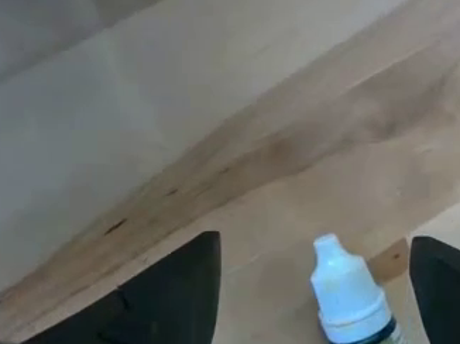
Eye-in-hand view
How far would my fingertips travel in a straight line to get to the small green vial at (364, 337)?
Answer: 0.9 inches
